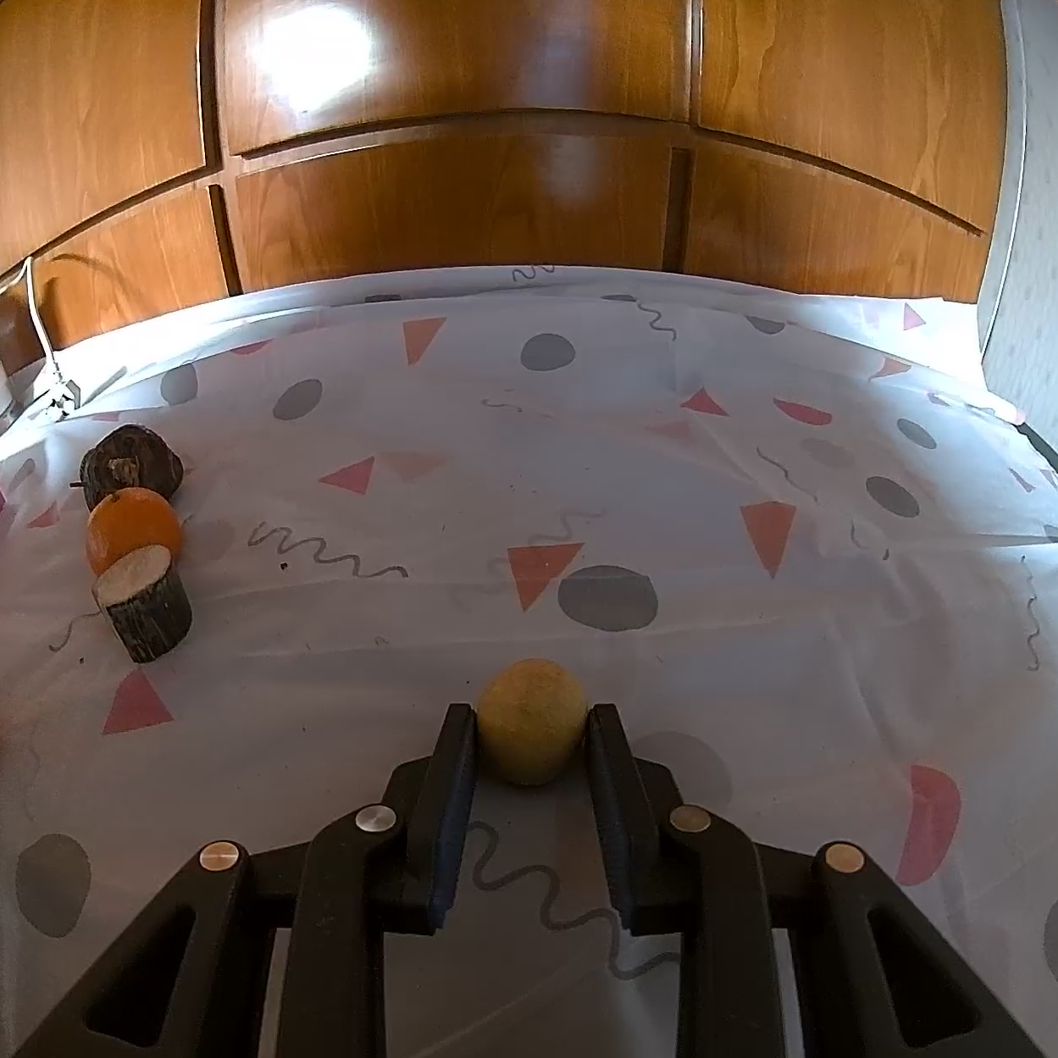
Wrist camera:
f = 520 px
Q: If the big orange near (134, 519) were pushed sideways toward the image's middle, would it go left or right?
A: right
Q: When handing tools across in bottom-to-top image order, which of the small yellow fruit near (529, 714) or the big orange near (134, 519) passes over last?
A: the big orange
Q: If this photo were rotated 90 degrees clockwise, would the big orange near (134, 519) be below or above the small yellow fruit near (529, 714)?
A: above
